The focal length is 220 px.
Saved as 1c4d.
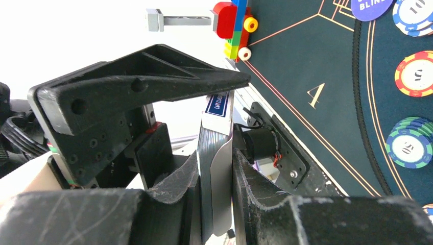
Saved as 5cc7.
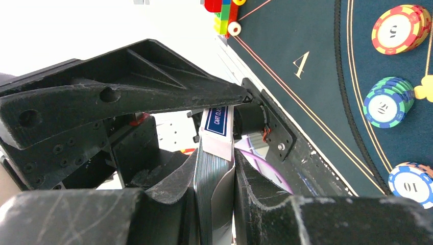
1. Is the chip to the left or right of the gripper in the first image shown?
Right.
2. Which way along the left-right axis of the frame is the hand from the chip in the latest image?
Left.
